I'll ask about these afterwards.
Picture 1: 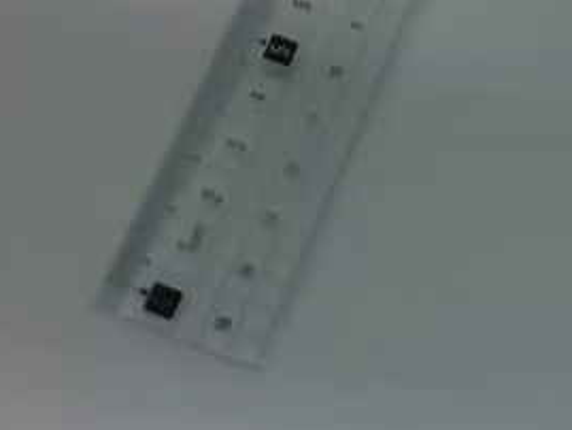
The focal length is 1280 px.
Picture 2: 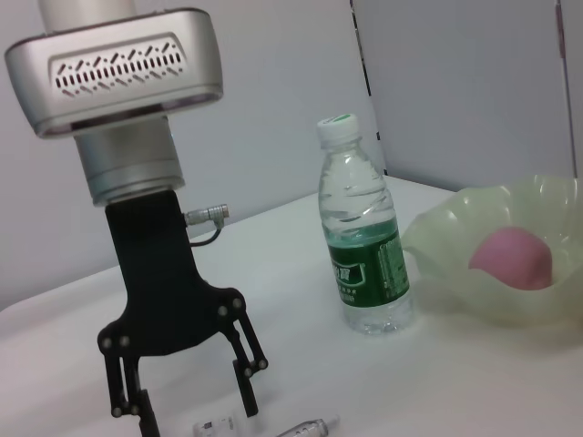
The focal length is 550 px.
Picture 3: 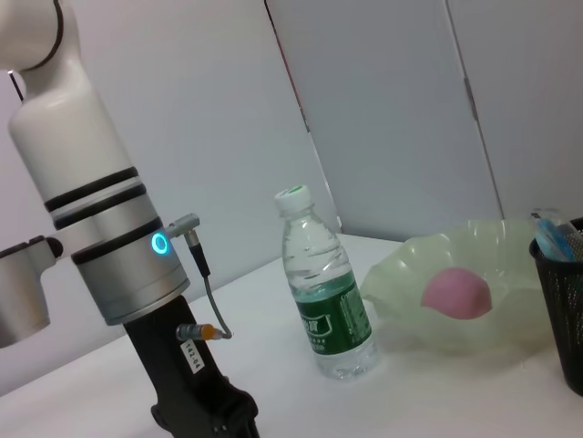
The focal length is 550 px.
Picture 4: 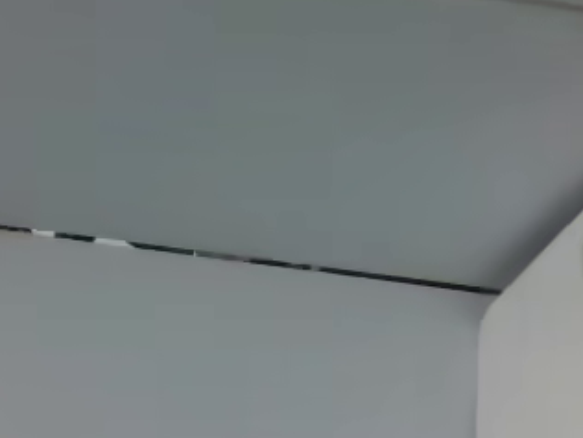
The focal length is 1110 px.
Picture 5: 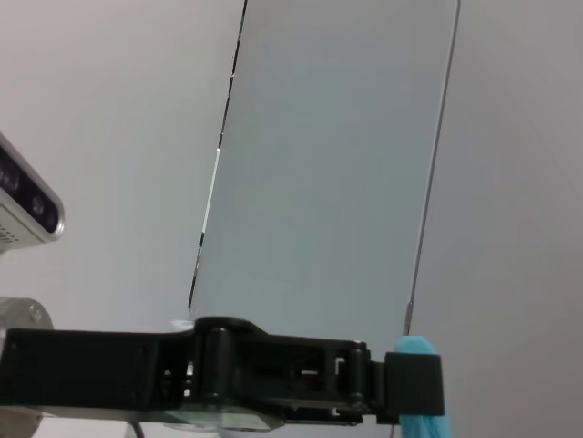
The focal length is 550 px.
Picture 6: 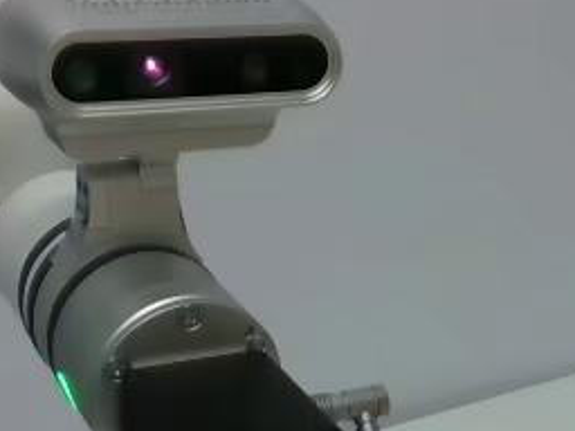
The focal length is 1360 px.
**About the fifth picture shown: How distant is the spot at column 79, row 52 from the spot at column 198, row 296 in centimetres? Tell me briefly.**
Approximately 36.6 cm.

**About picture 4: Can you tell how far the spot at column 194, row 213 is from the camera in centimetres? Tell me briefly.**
79.5 cm.

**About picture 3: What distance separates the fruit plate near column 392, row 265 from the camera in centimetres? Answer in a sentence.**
It's roughly 59.8 cm from the lens.

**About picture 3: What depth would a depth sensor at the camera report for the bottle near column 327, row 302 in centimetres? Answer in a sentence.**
Its depth is about 48.3 cm.

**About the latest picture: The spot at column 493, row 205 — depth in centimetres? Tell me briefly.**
85.4 cm or so.

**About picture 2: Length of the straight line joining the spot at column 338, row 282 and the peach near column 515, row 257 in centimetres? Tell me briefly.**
Close to 14.0 cm.

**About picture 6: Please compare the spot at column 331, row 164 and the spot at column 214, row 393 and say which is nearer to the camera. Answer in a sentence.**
I'd say the spot at column 214, row 393.

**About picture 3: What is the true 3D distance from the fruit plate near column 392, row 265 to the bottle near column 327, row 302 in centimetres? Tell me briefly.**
About 14.0 cm, straight-line.

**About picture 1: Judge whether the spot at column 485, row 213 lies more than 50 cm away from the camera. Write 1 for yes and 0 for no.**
0

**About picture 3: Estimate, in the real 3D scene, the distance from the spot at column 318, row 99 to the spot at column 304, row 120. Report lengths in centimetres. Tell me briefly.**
Somewhere around 7.4 cm.

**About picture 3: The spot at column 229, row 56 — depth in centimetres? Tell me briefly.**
89.0 cm or so.

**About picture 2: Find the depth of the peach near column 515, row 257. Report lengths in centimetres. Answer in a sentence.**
It's about 43.3 cm away.

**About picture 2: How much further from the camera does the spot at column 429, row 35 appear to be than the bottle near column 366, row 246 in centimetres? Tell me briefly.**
Something like 26.9 cm.

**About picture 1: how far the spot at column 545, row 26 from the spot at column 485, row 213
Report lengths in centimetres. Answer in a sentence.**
The distance is about 4.2 cm.

